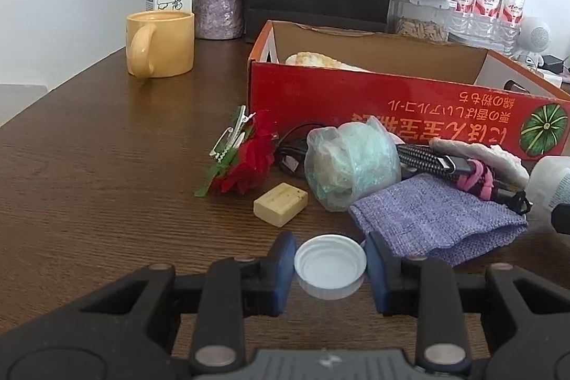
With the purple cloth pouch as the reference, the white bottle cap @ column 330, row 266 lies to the left in the picture.
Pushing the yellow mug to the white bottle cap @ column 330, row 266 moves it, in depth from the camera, closer
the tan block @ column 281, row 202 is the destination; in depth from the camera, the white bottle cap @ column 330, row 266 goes farther
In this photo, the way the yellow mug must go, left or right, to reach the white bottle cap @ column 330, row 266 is right.
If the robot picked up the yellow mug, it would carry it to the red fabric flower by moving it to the right in the frame.
